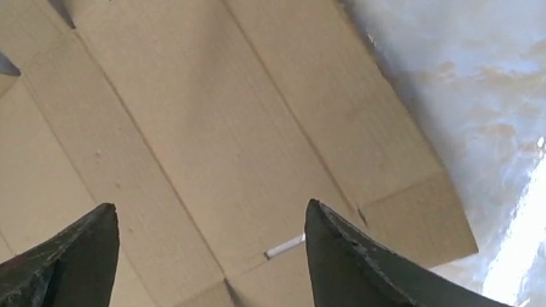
How far are you from the thin cardboard sheet seen at (213, 96)? Measure from the fingertips. No need to be exact.
128 mm
